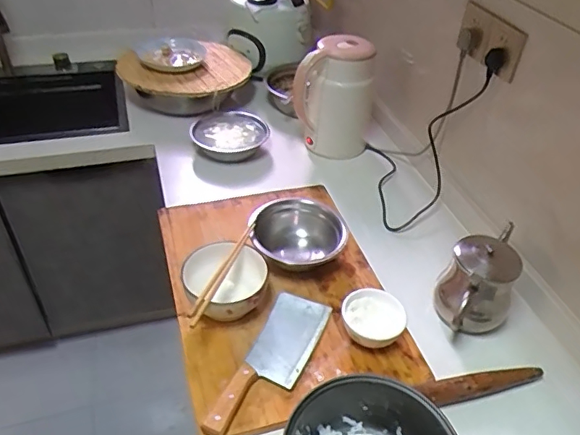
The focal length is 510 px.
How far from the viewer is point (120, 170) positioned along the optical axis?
49.38 inches

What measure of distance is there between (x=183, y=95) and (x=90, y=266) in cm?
57.0

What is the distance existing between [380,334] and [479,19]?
0.585m

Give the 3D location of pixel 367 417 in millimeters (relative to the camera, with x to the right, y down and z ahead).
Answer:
(107, 274, 700)

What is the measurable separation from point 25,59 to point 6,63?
2.81 inches

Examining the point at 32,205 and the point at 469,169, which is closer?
the point at 469,169

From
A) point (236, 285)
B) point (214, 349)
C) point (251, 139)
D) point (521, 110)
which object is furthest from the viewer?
point (251, 139)

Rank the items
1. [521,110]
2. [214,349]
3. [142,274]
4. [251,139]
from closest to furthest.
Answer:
[214,349] → [521,110] → [251,139] → [142,274]

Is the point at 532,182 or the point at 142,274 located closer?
the point at 532,182

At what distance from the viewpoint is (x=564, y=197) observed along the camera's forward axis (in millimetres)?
1042

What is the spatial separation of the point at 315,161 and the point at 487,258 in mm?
547

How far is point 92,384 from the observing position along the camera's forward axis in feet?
5.286

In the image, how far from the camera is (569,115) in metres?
0.977

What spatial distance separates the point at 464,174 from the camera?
1.088m

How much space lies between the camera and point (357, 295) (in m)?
0.810

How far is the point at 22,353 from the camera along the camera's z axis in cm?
167.4

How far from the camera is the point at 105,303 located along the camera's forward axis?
155.2cm

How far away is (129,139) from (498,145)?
0.854 m

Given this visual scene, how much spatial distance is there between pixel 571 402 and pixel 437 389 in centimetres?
23.9

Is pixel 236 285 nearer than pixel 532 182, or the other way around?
pixel 236 285

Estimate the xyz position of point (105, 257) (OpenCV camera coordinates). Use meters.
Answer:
(-0.521, 0.114, 1.445)

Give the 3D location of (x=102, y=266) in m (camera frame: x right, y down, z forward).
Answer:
(-0.541, 0.143, 1.471)

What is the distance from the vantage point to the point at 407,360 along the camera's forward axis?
0.778 meters
